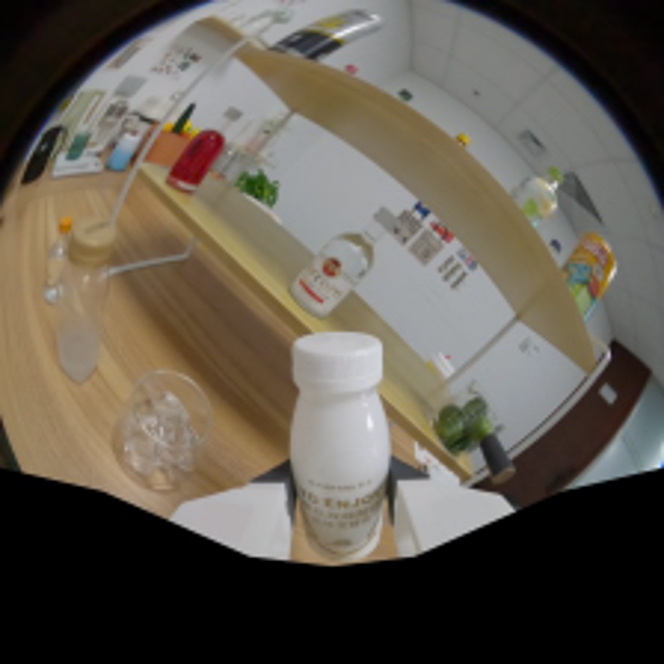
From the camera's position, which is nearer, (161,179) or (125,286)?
(161,179)

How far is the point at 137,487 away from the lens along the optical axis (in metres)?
0.133

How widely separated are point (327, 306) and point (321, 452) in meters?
0.127

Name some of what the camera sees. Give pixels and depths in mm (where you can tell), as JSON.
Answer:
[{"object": "tall clear glass", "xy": [75, 333]}, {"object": "small cup", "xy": [93, 229]}, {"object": "white milk bottle", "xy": [339, 446], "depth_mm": 86}, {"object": "wooden counter", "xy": [223, 318], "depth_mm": 377}, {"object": "green plant", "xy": [259, 185], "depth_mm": 1209}, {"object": "red appliance", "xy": [197, 161], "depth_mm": 175}]

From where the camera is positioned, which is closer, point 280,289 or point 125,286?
point 280,289

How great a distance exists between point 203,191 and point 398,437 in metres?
0.544

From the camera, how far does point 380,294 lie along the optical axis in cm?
199.2

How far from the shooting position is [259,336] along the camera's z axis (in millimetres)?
415

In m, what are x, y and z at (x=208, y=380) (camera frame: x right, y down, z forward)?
(-0.145, 0.056, 0.279)

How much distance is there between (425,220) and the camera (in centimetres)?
173.6

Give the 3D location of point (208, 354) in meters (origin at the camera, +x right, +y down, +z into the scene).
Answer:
(-0.158, 0.026, 0.306)

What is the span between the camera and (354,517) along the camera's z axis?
0.300ft

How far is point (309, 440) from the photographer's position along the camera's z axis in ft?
0.293

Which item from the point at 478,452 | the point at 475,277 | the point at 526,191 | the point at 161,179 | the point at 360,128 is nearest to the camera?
the point at 526,191

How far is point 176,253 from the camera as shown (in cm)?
39.0

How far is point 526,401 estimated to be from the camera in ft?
6.584

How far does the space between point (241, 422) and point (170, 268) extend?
0.908 ft

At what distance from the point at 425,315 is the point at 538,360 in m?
1.273
